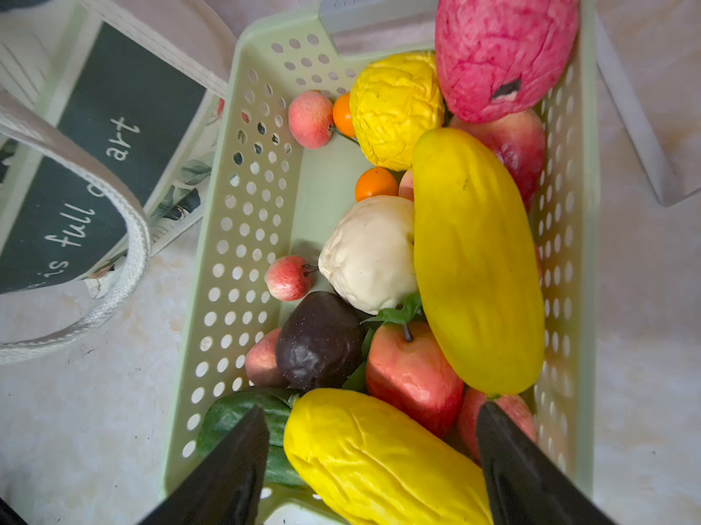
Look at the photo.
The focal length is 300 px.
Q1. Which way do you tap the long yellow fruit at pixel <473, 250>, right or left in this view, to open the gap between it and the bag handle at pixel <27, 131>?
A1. right

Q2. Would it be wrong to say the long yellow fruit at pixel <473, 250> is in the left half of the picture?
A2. yes

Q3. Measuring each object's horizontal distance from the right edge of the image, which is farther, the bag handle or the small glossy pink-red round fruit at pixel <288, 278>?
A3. the bag handle

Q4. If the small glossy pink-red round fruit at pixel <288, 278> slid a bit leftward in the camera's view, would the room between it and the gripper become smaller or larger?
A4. larger

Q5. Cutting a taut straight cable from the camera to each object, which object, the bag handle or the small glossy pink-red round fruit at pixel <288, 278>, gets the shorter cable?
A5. the bag handle

